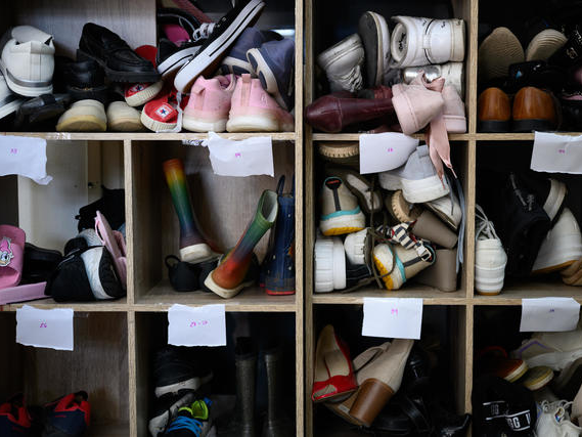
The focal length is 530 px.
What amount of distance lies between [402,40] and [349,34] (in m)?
0.25

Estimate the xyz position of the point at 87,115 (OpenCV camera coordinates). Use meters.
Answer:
(-0.49, -0.25, 1.29)

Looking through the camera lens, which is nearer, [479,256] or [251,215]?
[479,256]

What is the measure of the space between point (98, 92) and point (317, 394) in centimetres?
95

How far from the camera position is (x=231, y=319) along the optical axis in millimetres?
1642

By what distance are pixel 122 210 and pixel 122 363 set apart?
0.48 m

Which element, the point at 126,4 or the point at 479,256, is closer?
the point at 479,256

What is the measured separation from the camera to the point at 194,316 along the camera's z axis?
130 centimetres

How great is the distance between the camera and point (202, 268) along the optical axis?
1424 mm

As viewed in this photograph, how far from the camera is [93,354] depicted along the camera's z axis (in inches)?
64.2

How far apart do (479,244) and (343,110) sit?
1.53ft

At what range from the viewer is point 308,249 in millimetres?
1339

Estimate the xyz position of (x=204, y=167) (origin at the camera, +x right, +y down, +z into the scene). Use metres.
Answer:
(-0.26, -0.15, 1.59)

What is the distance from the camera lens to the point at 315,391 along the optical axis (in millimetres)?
1362

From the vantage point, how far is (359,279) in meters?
1.37

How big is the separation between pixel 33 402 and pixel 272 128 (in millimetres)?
1127

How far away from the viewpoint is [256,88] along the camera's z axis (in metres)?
1.29

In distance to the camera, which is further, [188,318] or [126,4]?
[126,4]

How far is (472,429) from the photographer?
131 centimetres

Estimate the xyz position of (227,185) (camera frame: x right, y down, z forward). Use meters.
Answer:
(-0.19, -0.10, 1.60)

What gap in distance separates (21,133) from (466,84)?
110 cm
